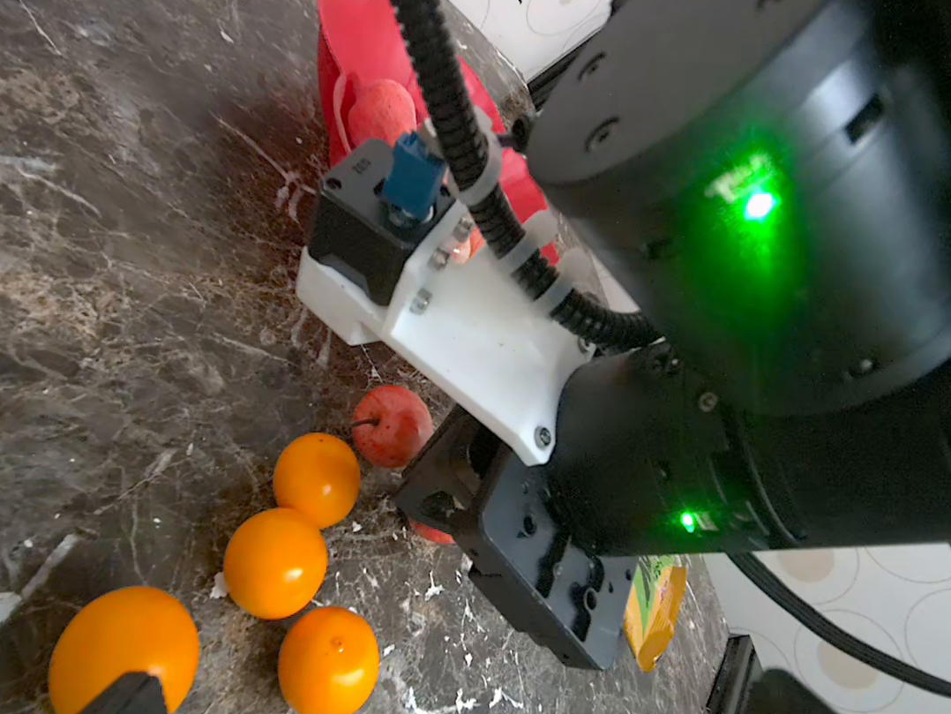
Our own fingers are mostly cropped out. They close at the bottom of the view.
- sideways offset the orange fruit at x=132, y=627 vs gripper
[A] right by 7.8 cm
[B] left by 7.8 cm
- [B] left by 7.8 cm
- how far forward along the gripper's axis is the orange fruit at x=132, y=627 relative to the finger tips
[A] 2.5 cm
[B] 4.0 cm
- [B] 4.0 cm
